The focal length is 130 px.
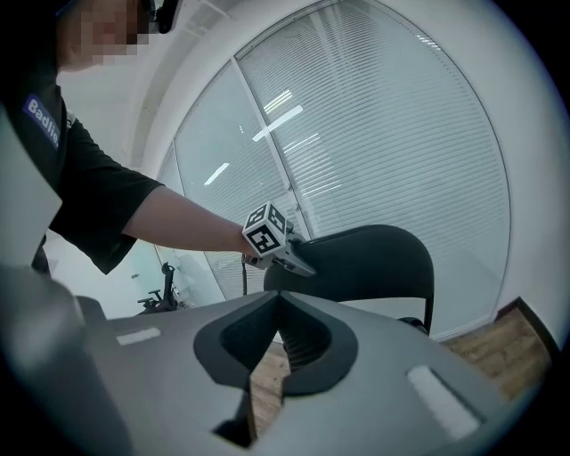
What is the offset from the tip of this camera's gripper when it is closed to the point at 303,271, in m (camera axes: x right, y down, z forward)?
(0.051, 0.051, 0.194)

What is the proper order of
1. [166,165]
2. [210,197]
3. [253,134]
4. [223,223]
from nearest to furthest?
[223,223] → [253,134] → [210,197] → [166,165]

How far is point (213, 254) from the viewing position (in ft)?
3.928

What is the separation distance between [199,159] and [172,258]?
6.498ft

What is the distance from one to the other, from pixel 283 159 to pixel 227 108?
27.43 inches

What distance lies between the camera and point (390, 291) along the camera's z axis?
246mm

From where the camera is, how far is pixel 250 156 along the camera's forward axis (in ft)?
2.543

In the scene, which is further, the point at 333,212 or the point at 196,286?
the point at 196,286

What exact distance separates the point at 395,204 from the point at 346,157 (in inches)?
11.99

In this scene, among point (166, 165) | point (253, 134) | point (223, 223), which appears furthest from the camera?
point (166, 165)

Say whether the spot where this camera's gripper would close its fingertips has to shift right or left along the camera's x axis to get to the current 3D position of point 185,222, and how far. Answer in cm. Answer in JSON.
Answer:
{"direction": "left", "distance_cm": 17.4}

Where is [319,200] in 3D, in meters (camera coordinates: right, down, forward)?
(0.173, -0.126, 0.645)

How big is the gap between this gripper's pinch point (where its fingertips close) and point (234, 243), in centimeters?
19.9

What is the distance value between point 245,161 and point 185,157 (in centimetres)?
93.1

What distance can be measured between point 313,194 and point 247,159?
0.486 metres

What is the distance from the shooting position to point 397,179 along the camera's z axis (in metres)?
0.463

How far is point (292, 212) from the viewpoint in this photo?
0.721m

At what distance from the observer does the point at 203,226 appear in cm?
23.5

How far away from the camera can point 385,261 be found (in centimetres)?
24.2

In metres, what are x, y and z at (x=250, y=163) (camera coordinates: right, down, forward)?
(-0.210, -0.394, 0.786)

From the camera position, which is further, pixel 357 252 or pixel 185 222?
pixel 357 252

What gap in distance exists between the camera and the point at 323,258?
0.300m

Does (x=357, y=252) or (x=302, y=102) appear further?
(x=302, y=102)

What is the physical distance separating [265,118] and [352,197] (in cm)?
67.4

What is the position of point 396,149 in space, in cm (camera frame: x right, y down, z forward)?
(48.9, -33.6, 43.6)

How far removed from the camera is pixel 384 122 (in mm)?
428

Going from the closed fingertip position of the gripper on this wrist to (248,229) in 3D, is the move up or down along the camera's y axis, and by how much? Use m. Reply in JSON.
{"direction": "up", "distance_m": 0.047}
